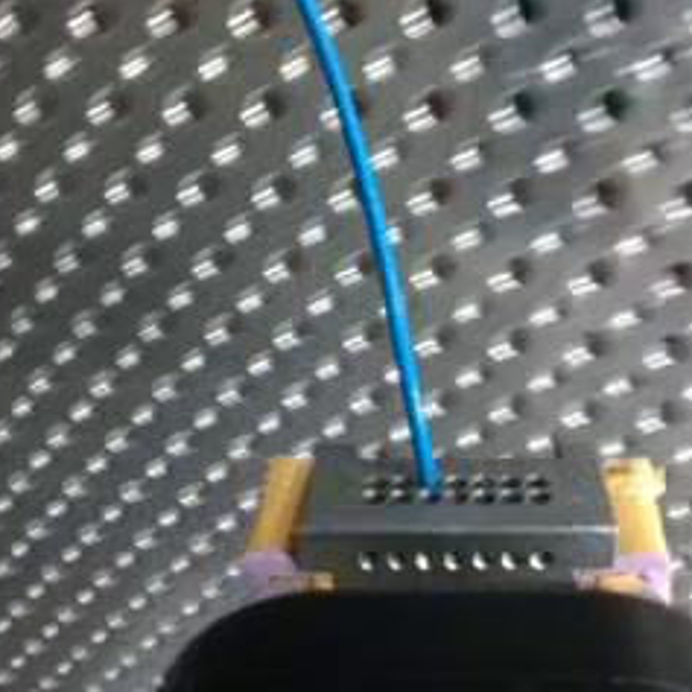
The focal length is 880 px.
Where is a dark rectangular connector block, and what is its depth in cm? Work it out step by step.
Location: (515, 527)
Endpoints: (302, 517), (615, 524)
Apparent size = √((615 − 302)² + (524 − 517)²) = 313 px
Real size ≈ 4.0 cm
Distance = focal length × real size ÷ apparent size = 880 × 4.0 ÷ 313 = 11.2 cm
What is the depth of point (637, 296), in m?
0.22
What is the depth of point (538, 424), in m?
0.24
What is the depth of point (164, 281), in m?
0.24
